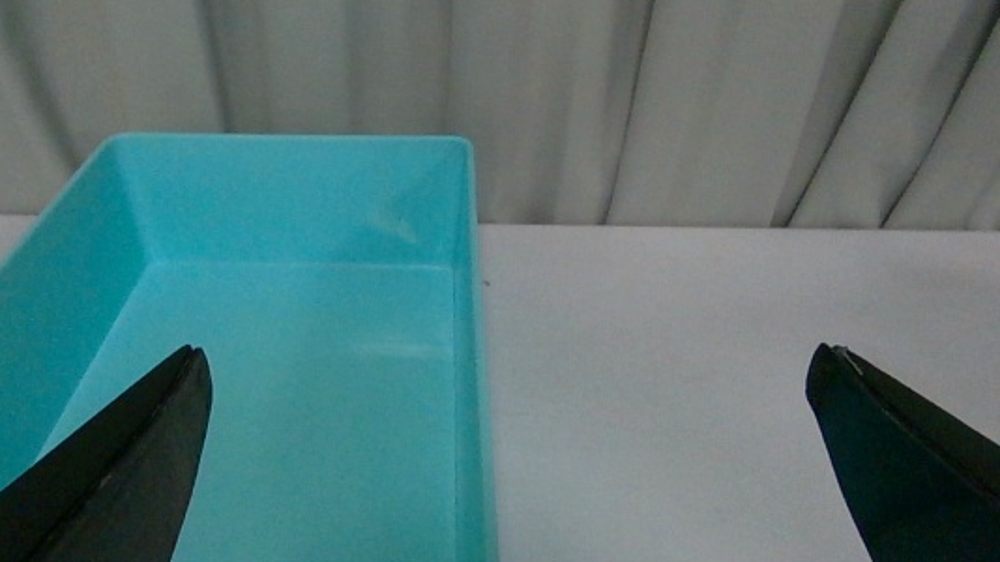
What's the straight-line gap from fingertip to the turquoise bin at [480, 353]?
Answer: roughly 8.7 inches
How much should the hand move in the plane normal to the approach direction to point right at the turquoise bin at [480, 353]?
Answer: 0.5 inches to the right, 5.8 inches down
